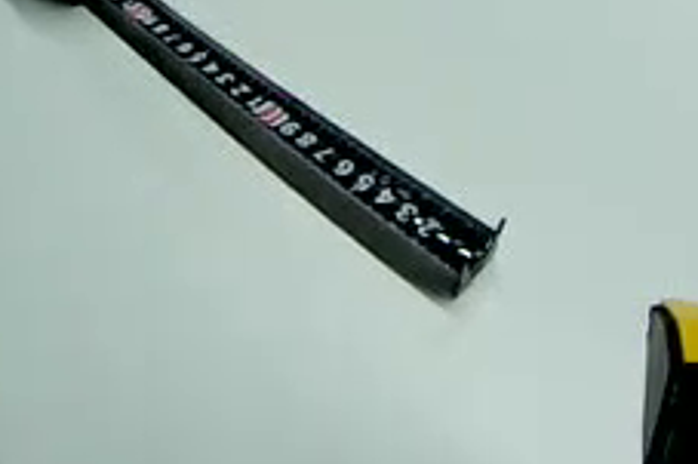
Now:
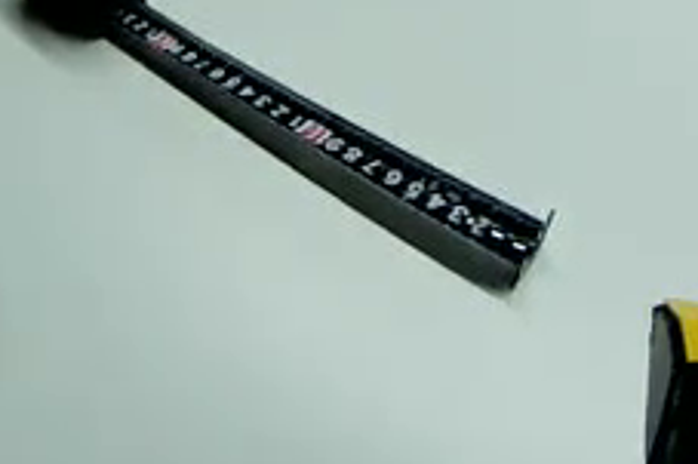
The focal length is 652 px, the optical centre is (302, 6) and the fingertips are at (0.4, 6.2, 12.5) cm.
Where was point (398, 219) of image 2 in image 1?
[344, 213]
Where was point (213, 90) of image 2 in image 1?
[180, 64]
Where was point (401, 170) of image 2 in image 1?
[353, 160]
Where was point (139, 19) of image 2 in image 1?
out of view
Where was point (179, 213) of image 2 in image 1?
[130, 186]
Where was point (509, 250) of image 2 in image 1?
[453, 256]
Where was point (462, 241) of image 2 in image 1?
[406, 241]
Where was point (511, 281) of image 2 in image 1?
[453, 288]
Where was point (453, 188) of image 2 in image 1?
[404, 185]
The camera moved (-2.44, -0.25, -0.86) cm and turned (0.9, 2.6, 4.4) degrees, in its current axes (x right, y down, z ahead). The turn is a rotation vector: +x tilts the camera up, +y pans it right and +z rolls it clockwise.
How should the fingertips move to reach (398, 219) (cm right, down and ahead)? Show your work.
In image 1: (344, 213)
Lens distortion: small
Without the rotation = (344, 213) rotated by (-0.9, -2.6, -4.4) degrees = (331, 221)
Parallax in x = 331 - 398 = -67 px
Pixels from centre = 331 - 302 = 29 px
Depth = (focal length * move right - pixels from centre * move ahead) / parallax = (652 * (-2.44) - 29 * (-0.86)) / (-67) = (-1590.88 - (-24.94)) / (-67) = -1565.94 / (-67) = 23.4 cm
Right of the camera ~ 3.6 cm
Down from the camera ~ 8.0 cm
From the fingertips = (right, down, depth) - fingertips = (3.6, 8.0, 23.4) - (0.4, 6.2, 12.5) = (3.2, 1.8, 10.9) cm
Between the fingers? no
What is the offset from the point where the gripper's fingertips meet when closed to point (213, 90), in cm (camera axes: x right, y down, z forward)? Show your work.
In image 1: (180, 64)
Lens distortion: small
Without the rotation = (180, 64) rotated by (-0.9, -2.6, -4.4) degrees = (154, 85)
Parallax in x = 154 - 213 = -59 px
Pixels from centre = 154 - 302 = -148 px
Depth = (focal length * move right - pixels from centre * move ahead) / parallax = (652 * (-2.44) - (-148) * (-0.86)) / (-59) = (-1590.88 - 127.28) / (-59) = -1718.16 / (-59) = 29.1 cm
Right of the camera = (x - centre x) * depth / focal length = (213 - 302) * 29.1 / 652 = -4.0 cm
Down from the camera = (y - centre y) * depth / focal length = (90 - 6) * 29.1 / 652 = 3.7 cm
From the fingertips = (right, down, depth) - fingertips = (-4.0, 3.7, 29.1) - (0.4, 6.2, 12.5) = (-4.4, -2.5, 16.6) cm
Between the fingers? no
